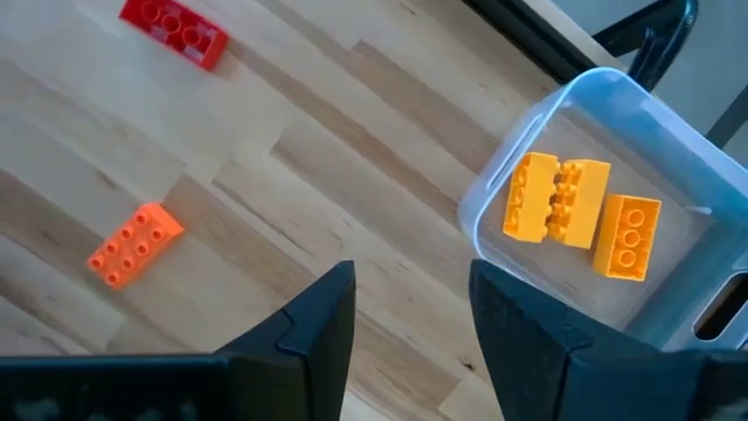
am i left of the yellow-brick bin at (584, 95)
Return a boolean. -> True
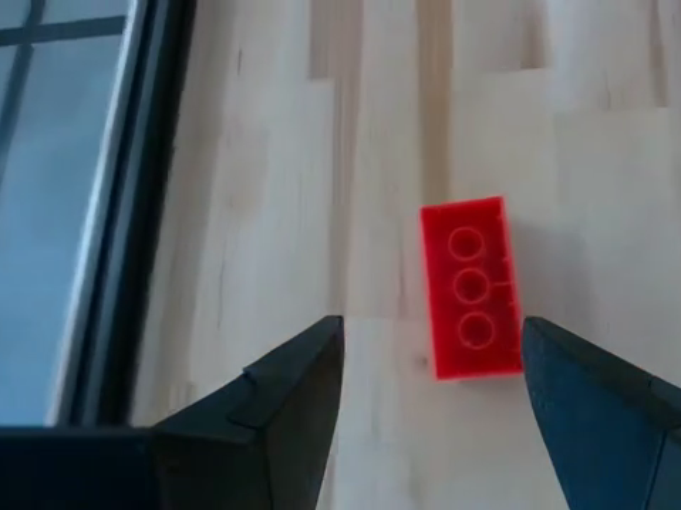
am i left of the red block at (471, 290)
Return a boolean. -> True
